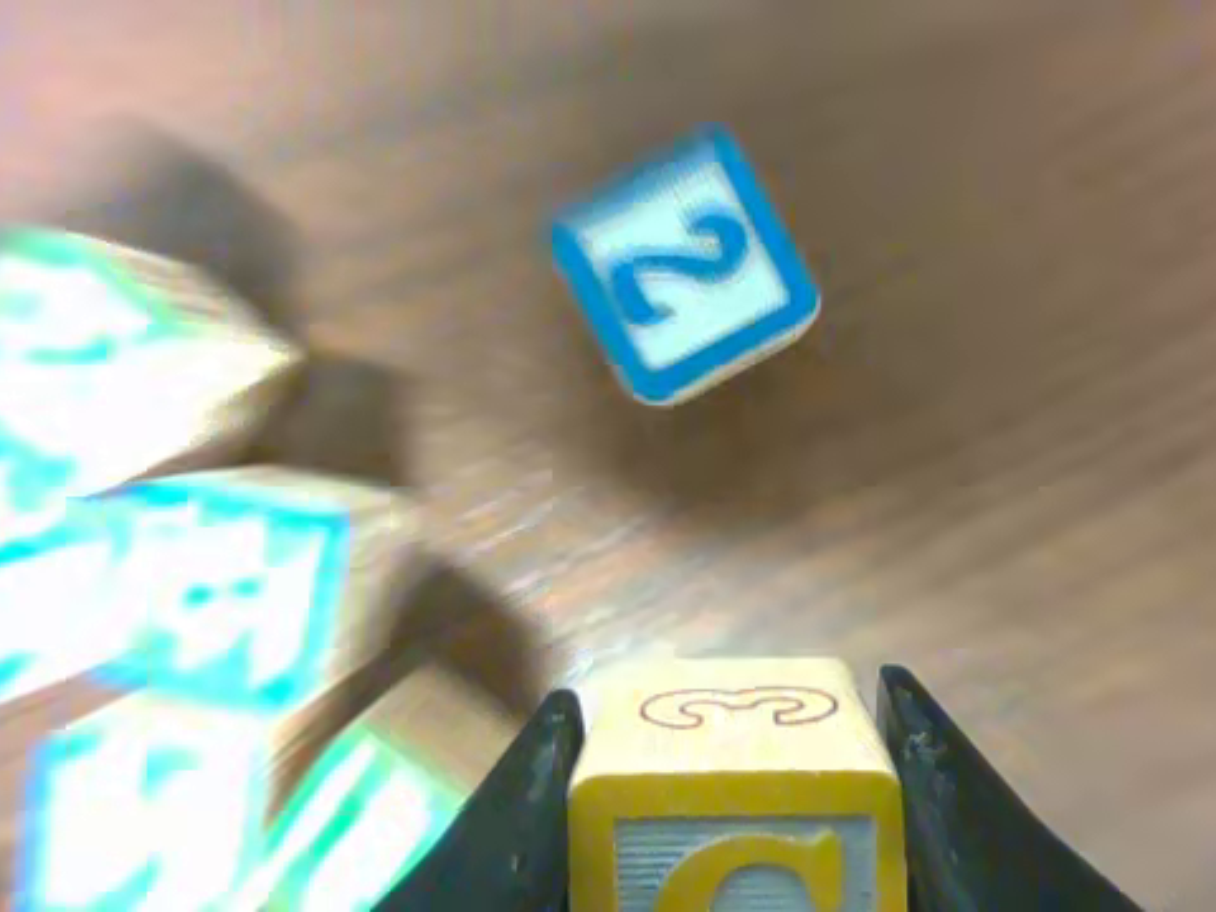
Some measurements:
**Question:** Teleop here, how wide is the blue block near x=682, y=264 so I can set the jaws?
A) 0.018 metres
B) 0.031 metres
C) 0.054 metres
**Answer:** B)

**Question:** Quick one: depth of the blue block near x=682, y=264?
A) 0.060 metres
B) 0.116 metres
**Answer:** B)

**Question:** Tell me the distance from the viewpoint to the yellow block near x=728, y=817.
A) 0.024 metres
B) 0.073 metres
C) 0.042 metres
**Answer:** B)

